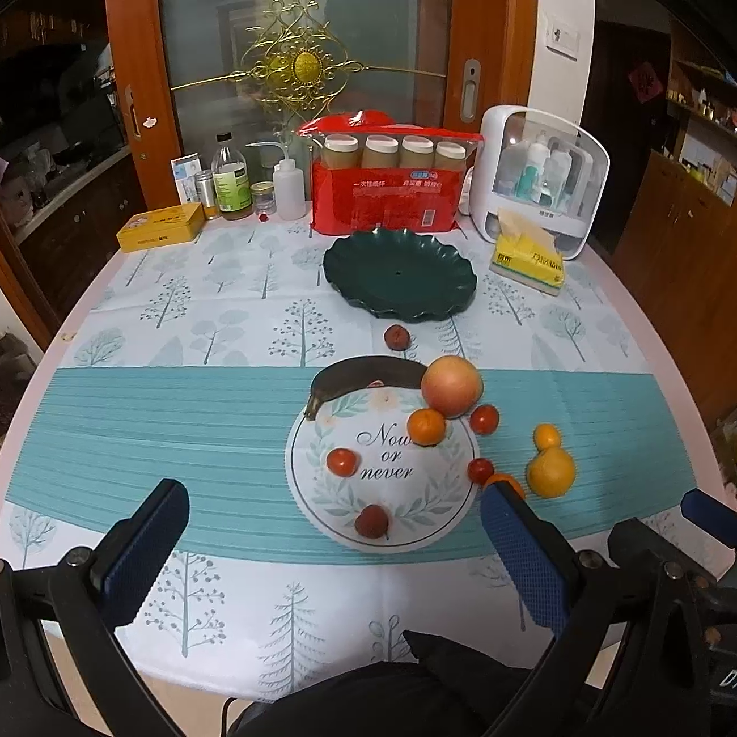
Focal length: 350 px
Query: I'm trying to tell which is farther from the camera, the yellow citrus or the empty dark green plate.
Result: empty dark green plate
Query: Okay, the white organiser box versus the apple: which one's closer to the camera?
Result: apple
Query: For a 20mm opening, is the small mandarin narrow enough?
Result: No.
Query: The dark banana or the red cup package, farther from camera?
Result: red cup package
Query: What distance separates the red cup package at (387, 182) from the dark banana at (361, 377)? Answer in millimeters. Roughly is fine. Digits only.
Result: 368
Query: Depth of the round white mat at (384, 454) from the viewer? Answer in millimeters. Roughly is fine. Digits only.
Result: 351
